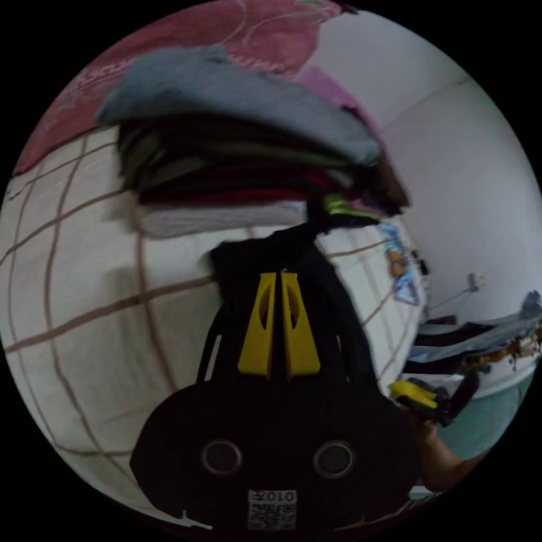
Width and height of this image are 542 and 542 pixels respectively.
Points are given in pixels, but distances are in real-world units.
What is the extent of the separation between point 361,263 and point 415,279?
0.89m

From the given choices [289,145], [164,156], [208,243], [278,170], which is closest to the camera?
[164,156]

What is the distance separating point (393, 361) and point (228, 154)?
2.500 ft

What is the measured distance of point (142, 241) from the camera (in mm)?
218

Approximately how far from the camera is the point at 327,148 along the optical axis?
0.15 m

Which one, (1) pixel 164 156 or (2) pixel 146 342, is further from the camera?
(2) pixel 146 342

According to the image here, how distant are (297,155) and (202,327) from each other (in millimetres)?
272

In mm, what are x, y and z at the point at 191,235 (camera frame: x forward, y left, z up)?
(267, 150, 77)

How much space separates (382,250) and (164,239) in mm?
862

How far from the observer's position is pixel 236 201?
0.23m

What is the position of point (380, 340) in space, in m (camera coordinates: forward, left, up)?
(0.447, -0.370, -0.220)

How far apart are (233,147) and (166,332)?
0.25 m

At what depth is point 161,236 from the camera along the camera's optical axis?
0.22 m

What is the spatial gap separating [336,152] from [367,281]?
45.8 cm

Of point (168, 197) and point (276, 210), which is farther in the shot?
point (276, 210)

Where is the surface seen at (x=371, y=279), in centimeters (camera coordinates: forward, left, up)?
(52.4, -36.8, -1.0)

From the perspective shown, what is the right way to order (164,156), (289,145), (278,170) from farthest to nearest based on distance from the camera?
(278,170) > (289,145) > (164,156)

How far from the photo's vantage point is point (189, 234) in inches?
10.37

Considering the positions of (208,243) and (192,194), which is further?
(208,243)

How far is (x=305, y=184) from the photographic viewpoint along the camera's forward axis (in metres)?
0.25

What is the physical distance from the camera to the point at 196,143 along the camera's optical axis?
101mm

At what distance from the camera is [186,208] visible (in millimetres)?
202

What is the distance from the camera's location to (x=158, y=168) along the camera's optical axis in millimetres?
105
